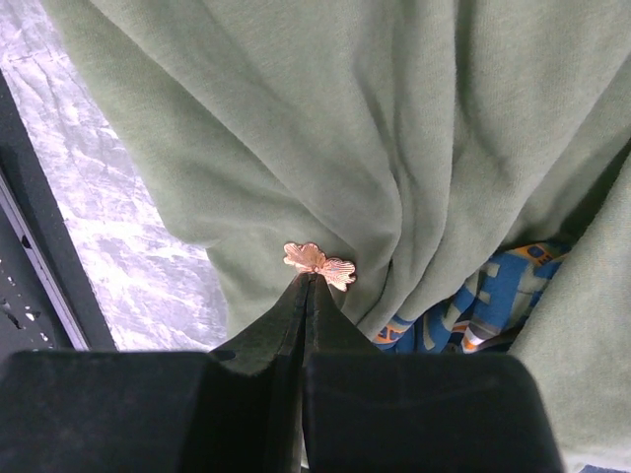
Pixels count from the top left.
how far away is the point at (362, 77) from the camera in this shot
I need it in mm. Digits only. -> 100
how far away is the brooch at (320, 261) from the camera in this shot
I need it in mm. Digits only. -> 145
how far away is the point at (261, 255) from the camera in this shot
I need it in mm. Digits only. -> 156
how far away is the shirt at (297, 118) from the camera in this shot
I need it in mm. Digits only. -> 111
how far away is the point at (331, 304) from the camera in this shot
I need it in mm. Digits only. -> 111
